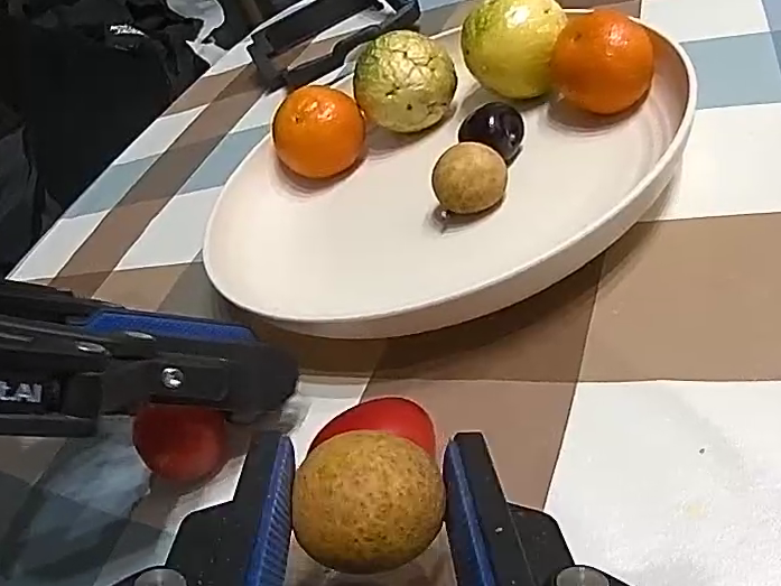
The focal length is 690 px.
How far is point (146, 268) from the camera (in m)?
0.34
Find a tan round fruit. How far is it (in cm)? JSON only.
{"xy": [366, 501], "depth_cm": 11.3}
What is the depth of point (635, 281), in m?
0.19
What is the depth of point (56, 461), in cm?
25.1
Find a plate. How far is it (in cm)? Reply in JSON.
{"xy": [334, 277], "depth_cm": 25.4}
